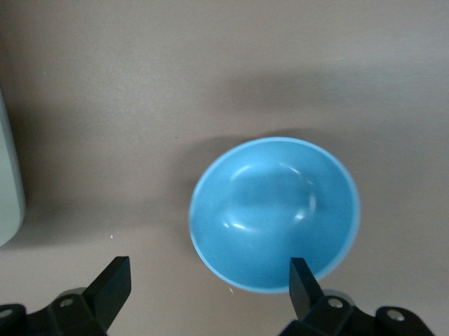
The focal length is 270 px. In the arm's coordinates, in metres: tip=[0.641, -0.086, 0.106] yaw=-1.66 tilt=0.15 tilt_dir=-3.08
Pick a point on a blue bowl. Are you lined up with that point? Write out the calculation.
Blue bowl: pixel (274, 210)
Going straight down, the gripper lands at: (212, 222)
Offset right in the picture ≈ 0.056 m
Offset up in the picture ≈ 0.005 m
Picture right, in the arm's axes = (cos(yaw), sin(yaw)) = (cos(-1.66), sin(-1.66)) = (-0.089, -0.996)
Picture up, in the arm's axes = (-sin(yaw), cos(yaw)) = (0.996, -0.089)
Move = offset right × picture right + offset up × picture up = 0.056 × (-0.089, -0.996) + 0.005 × (0.996, -0.089) = (0.000, -0.056) m
Goal = tip + move = (0.641, -0.086) + (0.000, -0.056) = (0.641, -0.142) m
Length of the move = √(0.000² + (-0.056)²) = 0.056 m
Lined up (within 0.02 m)? 0.056 ≥ 0.02, so no
